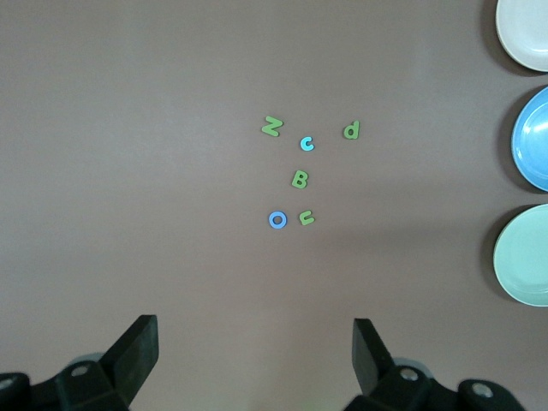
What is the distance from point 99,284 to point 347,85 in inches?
24.29

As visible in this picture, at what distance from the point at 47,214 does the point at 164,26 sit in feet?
1.393

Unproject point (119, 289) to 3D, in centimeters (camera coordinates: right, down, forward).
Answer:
(-31.7, 16.3, 66.6)

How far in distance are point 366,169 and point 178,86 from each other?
1.243 ft

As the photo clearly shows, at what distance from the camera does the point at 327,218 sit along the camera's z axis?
63.4 cm

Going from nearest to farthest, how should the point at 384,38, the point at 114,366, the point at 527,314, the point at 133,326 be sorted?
1. the point at 114,366
2. the point at 133,326
3. the point at 384,38
4. the point at 527,314

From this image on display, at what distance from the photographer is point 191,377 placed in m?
0.691

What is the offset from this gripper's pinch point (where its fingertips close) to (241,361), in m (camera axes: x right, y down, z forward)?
(-0.063, 0.253, 0.518)

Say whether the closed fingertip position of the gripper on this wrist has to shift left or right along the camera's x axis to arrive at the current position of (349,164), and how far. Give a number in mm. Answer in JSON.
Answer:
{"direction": "right", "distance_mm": 146}

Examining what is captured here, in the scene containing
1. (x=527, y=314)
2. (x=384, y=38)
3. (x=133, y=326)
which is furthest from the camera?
(x=527, y=314)

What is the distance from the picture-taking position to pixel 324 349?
2.208ft

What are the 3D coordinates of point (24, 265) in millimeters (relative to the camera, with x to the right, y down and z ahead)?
(-509, 113, 663)

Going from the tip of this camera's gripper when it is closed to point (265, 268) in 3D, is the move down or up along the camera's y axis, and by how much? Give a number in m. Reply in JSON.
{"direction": "down", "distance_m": 0.054}

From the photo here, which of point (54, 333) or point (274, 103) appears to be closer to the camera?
point (274, 103)

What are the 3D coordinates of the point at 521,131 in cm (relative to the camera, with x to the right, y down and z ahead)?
(44.1, -14.0, 59.2)

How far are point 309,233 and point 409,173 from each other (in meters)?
0.218

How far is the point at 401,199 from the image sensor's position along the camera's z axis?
62.5cm

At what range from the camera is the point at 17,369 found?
69.8 cm

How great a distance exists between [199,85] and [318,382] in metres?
0.633

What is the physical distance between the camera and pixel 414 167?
61.5cm

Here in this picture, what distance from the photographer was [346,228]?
636mm

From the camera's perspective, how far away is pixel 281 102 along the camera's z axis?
604 mm

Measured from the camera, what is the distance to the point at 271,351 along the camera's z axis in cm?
67.7

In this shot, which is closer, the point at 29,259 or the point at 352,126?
the point at 352,126

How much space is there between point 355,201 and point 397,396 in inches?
21.63

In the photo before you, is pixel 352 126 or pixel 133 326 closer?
pixel 133 326

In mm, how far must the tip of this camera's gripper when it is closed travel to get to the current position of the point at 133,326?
58
